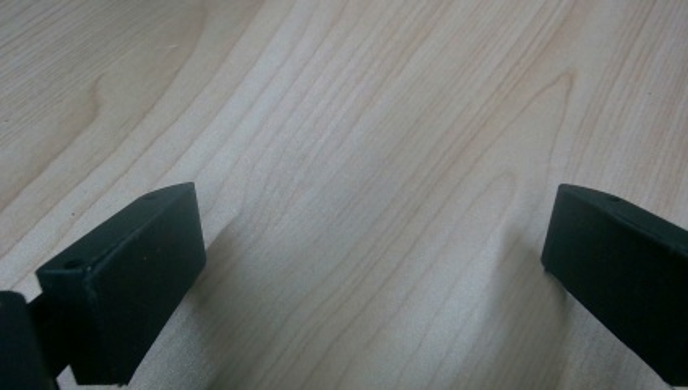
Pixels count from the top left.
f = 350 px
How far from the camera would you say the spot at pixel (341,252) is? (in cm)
~11.9 cm
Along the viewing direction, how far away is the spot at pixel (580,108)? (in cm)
~14.1 cm
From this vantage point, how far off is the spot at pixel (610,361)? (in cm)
~10.4 cm
